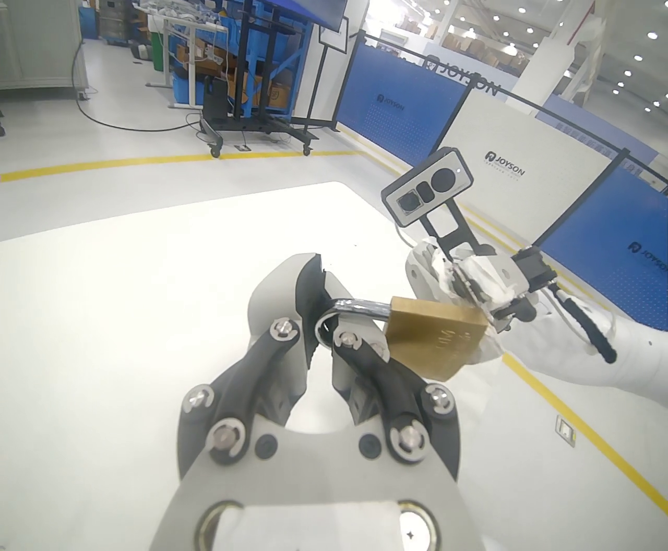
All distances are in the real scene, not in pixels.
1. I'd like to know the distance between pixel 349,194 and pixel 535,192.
~2.50 m
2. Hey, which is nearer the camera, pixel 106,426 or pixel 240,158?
Pixel 106,426
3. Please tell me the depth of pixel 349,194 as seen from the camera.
~0.71 m
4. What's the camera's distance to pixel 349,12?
~2.59 m
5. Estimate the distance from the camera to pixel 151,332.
~0.29 m
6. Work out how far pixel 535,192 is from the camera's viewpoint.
~2.24 m
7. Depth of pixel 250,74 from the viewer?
~2.28 m
